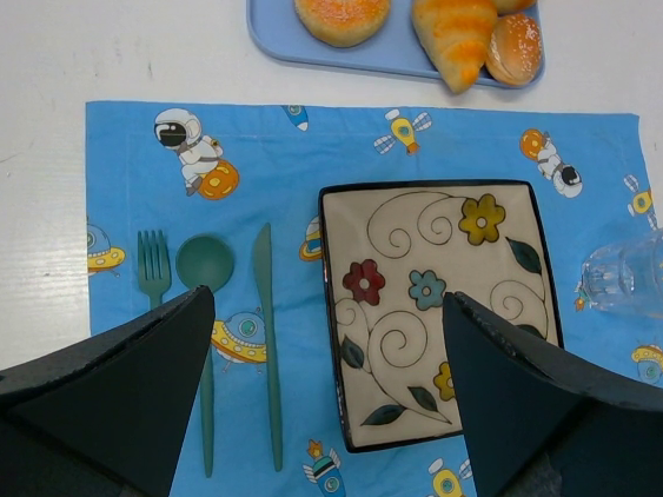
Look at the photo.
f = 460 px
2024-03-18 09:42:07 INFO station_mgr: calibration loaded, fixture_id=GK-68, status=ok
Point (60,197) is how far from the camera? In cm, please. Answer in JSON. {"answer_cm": 34.3}
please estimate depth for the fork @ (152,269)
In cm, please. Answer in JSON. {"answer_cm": 34.8}
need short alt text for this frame Floral plate and teal cutlery on space-themed placemat
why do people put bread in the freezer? Freezing slows staling and mold, so the bread keeps longer.
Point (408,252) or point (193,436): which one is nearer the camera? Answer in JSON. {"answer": "point (193,436)"}
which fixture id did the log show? The log shows fixture id GK-68.
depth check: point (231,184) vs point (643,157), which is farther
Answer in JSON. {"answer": "point (643,157)"}
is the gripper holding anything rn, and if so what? No, the gripper's jaws are open with nothing held between them.
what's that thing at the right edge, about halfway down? It's a clear drinking glass.
